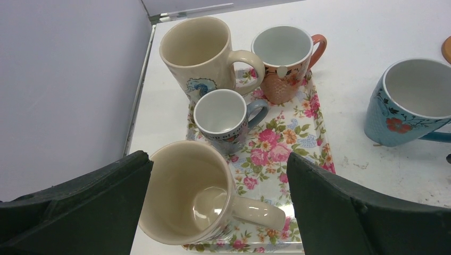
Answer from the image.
How far does the floral tray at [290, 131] sit to either side of the jaws (centimeters)?
10.7 cm to the right to line up with the floral tray.
how much to nudge the hand left or right for the salmon-pink cup at [282, 44]
Report lengths in centimeters.
8.9 cm to the right or so.
What's the fingertip-to-target distance if the target is the light blue cup at [406, 81] (centimeters)?
About 28.1 cm from the light blue cup at [406, 81].
